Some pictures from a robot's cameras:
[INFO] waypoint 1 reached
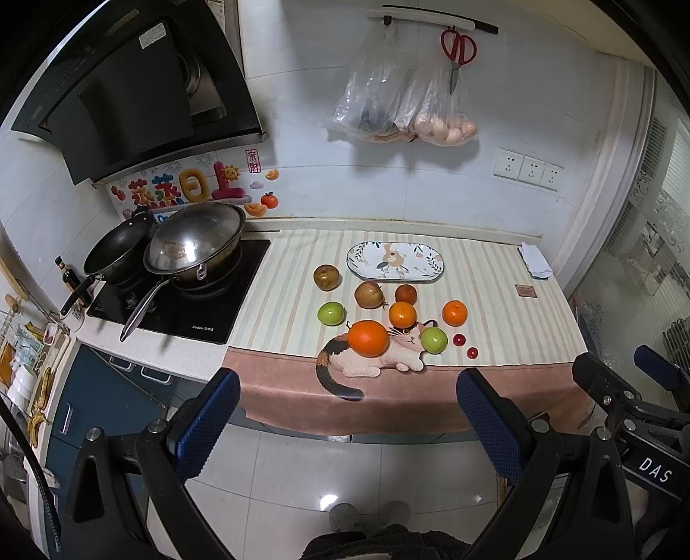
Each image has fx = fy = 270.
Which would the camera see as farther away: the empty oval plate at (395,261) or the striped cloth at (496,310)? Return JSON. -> {"value": "empty oval plate"}
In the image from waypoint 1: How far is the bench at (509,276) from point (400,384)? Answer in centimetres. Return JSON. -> {"value_cm": 50.5}
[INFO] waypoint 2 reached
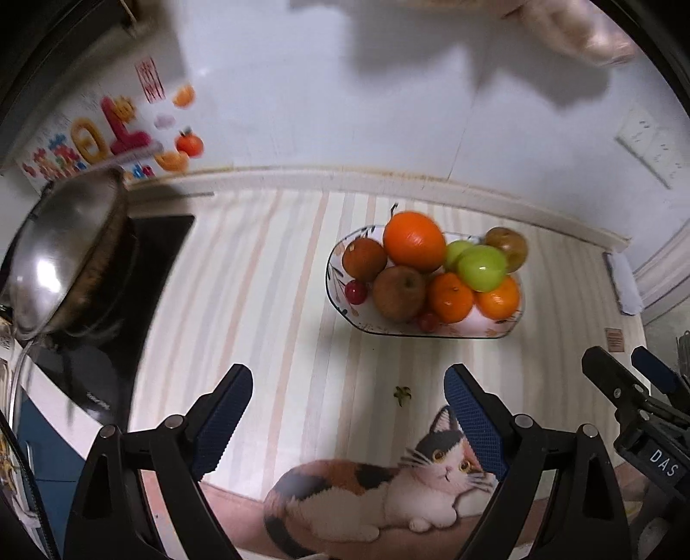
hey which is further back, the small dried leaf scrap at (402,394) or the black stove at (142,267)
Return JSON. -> {"value": "black stove"}
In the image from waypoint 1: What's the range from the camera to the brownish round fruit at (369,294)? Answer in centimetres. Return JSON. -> {"value_cm": 60.7}
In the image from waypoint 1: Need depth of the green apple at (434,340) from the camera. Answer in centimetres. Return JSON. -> {"value_cm": 53.3}
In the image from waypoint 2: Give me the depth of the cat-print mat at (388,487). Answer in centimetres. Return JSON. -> {"value_cm": 23.6}
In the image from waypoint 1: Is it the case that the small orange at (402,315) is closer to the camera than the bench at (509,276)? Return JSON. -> {"value": true}
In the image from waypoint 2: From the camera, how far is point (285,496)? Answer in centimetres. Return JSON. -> {"value_cm": 22.9}
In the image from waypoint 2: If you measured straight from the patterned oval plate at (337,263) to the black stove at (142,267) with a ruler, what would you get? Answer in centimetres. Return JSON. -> {"value_cm": 34.3}
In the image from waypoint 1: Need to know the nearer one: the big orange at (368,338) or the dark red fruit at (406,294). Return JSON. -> {"value": "big orange"}
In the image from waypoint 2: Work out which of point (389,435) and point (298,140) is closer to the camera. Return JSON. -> {"value": "point (389,435)"}
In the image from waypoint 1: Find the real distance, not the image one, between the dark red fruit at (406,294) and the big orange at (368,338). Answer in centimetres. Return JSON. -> {"value_cm": 16.5}
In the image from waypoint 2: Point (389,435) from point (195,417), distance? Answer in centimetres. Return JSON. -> {"value_cm": 24.5}
